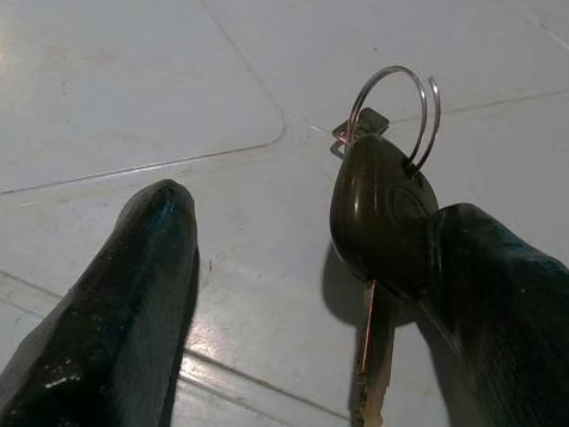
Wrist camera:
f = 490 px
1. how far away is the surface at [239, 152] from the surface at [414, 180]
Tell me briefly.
4.5 centimeters or so.
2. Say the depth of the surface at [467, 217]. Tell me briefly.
9.5 centimeters from the camera.
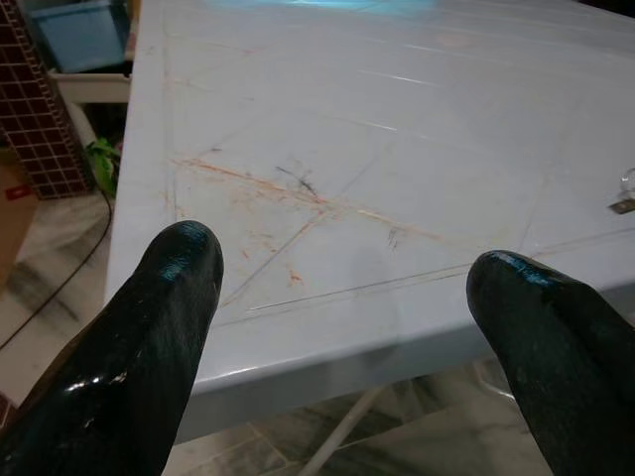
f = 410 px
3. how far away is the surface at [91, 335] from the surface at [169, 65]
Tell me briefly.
40.5 centimeters or so.
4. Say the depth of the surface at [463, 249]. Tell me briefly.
22.1 centimeters from the camera.
